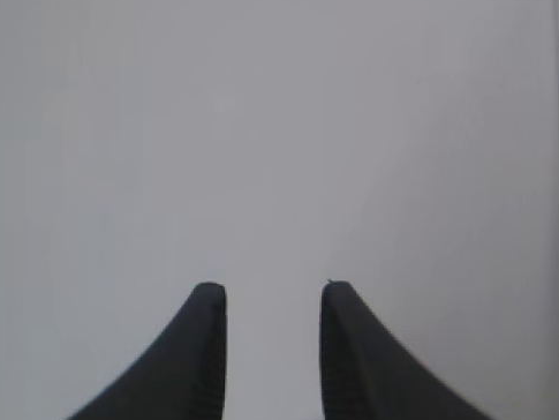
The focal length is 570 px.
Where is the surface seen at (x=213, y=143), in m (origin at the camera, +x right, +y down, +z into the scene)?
(-0.103, -0.104, 0.878)

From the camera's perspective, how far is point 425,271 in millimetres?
1191

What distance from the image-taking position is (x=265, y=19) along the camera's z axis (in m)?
0.903

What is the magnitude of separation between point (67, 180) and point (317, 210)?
1.454ft

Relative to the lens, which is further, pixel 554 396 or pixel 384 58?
pixel 554 396

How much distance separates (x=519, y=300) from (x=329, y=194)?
64.7cm

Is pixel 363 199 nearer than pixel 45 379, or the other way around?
pixel 45 379

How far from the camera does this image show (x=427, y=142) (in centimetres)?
117.5

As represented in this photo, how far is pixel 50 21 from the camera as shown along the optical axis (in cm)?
69.7

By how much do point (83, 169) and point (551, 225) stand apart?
1.190m

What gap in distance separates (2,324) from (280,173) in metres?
0.475

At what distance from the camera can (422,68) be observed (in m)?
1.151

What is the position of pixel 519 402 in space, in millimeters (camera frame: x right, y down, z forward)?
(556, 444, 1377)

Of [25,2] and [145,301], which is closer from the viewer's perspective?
[25,2]

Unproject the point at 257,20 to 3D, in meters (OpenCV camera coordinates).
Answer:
(-0.035, -0.303, 0.892)

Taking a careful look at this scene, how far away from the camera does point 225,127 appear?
34.89 inches

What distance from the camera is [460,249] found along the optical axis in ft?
4.128

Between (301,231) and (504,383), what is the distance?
0.678m

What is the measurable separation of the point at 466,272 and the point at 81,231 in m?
0.845

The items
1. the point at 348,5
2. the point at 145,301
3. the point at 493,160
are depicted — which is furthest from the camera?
the point at 493,160

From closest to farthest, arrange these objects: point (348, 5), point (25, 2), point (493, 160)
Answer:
point (25, 2), point (348, 5), point (493, 160)

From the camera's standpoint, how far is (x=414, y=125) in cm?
115.2

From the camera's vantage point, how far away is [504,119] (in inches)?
52.37
